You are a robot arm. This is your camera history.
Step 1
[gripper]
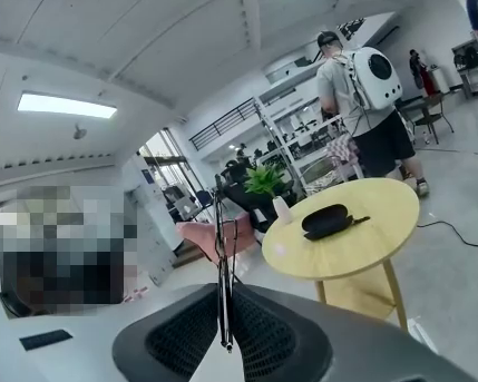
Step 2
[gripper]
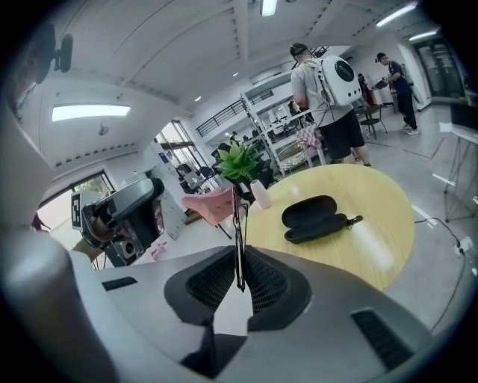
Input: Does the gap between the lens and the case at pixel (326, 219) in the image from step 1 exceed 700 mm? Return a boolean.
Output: False
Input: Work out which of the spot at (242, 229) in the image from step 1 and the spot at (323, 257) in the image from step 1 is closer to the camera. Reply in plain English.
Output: The spot at (323, 257) in the image from step 1, I think.
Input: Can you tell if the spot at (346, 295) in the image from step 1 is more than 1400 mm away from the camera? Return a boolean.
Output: False
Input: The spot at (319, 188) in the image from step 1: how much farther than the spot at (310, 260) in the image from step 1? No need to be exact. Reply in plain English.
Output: 1260 mm behind.
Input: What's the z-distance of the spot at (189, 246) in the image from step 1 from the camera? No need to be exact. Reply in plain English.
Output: Estimated at 3450 mm.
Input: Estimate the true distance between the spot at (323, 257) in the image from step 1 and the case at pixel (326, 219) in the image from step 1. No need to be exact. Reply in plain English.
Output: ~178 mm
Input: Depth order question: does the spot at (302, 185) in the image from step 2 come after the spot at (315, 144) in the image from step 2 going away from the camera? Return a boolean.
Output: False
